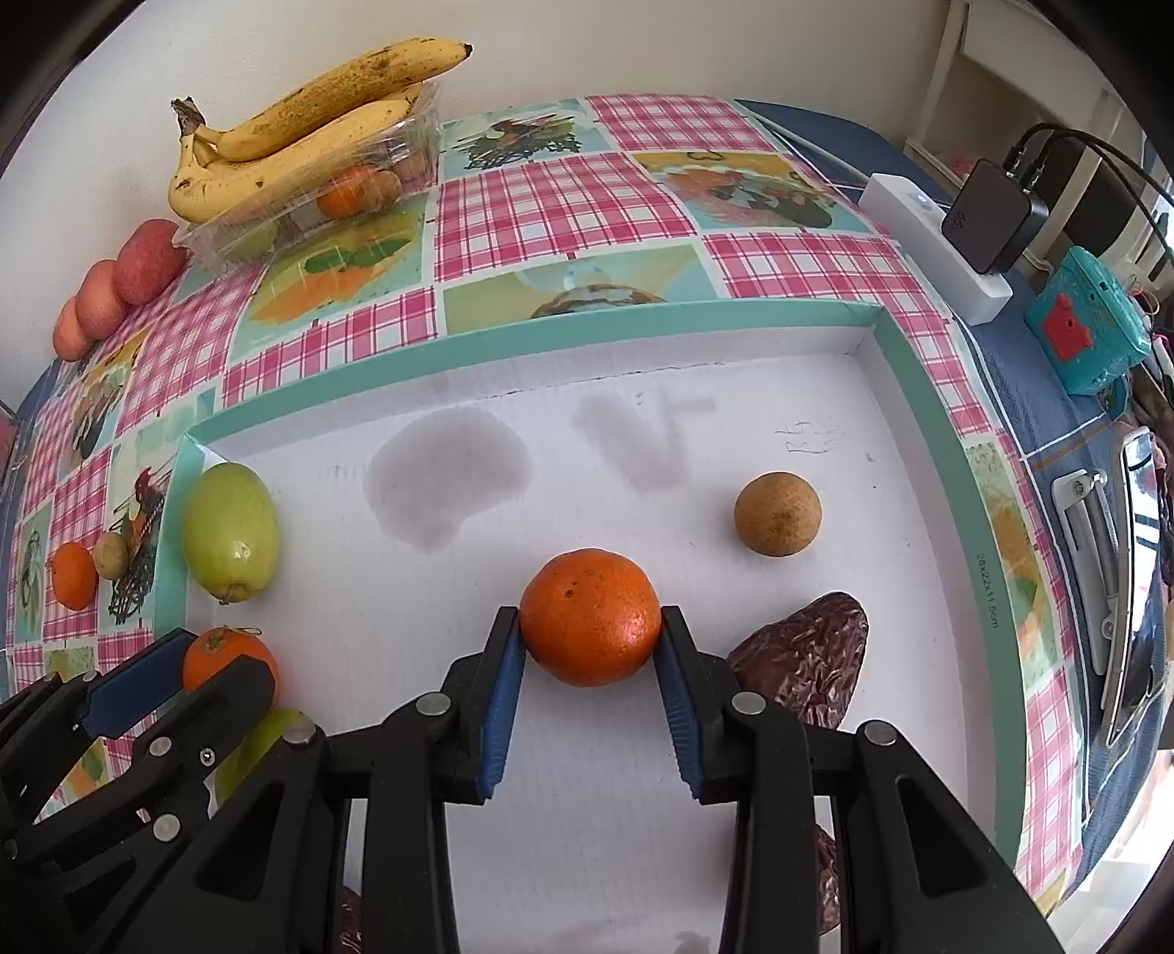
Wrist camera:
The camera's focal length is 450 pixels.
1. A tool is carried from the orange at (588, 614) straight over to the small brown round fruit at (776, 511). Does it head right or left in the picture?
right
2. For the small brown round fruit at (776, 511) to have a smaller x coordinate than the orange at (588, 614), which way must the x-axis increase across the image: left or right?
left
